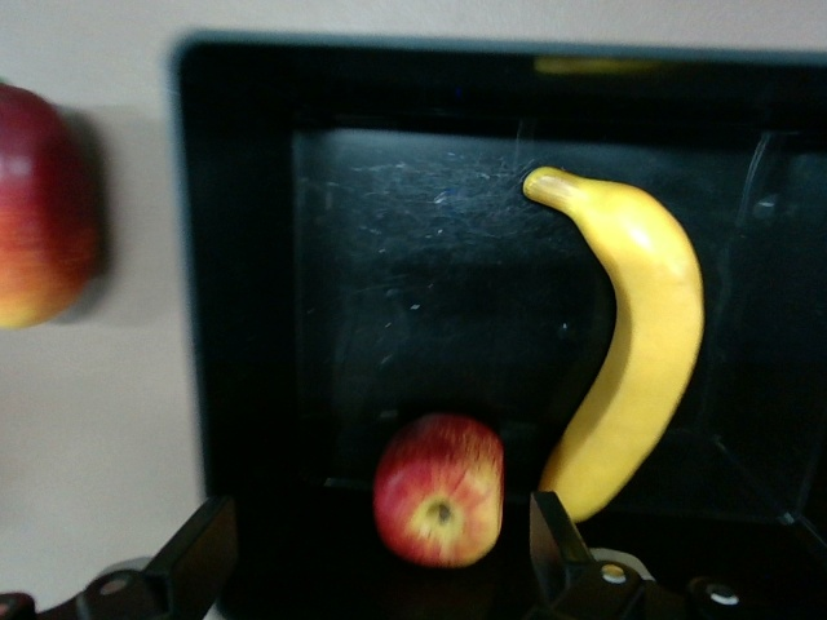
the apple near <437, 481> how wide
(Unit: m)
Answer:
approximately 0.063 metres
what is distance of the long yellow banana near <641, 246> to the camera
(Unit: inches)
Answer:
approximately 8.9 inches
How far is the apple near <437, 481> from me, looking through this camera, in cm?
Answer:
approximately 23.5 centimetres
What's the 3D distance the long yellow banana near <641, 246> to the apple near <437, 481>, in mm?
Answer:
approximately 143 millimetres
